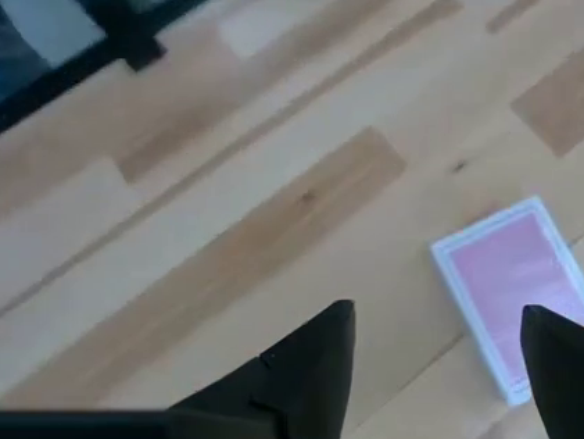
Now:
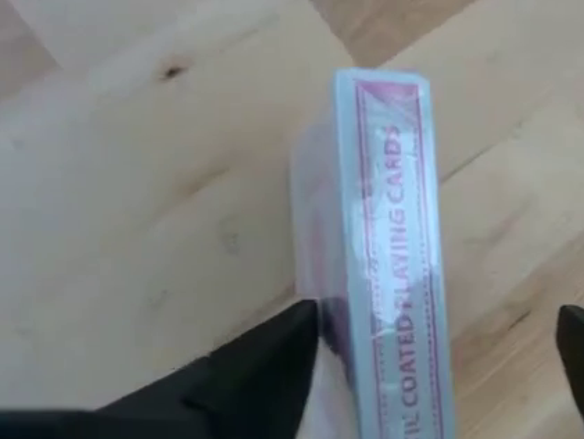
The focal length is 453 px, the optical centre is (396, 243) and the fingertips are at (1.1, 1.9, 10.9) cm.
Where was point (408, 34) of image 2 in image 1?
[578, 136]
